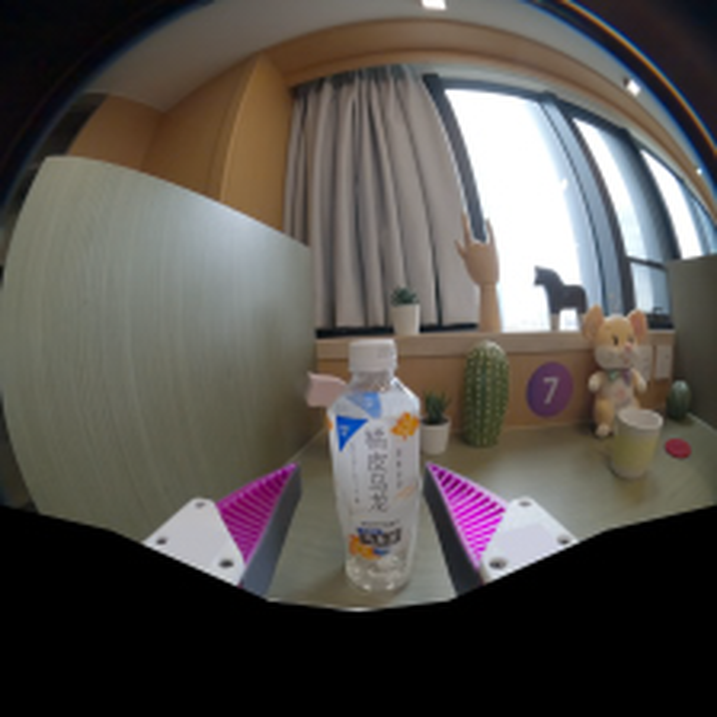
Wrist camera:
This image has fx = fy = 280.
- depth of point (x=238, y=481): 0.322 meters.
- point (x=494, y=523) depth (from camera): 0.081 meters.
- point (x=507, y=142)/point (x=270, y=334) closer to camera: Point (x=270, y=334).
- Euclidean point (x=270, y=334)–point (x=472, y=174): 1.042 meters.
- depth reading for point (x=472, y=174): 0.893 meters.
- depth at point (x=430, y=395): 0.467 meters.
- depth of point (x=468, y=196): 0.910 meters.
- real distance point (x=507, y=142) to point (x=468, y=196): 0.538 meters.
